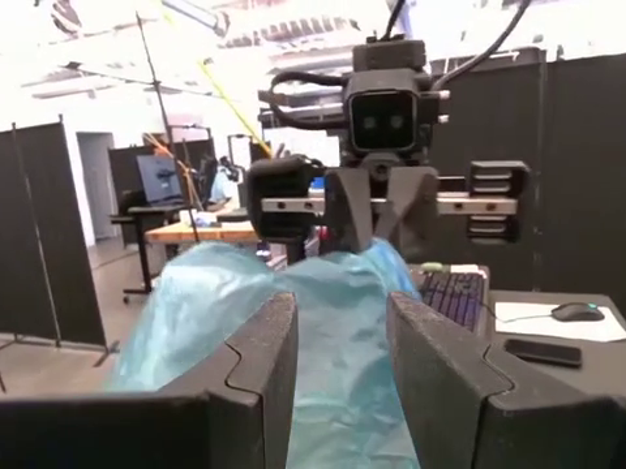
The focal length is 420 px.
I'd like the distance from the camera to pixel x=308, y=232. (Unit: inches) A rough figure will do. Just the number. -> 12
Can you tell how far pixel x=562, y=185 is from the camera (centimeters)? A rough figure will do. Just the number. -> 210
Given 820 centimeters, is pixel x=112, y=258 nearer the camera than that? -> yep
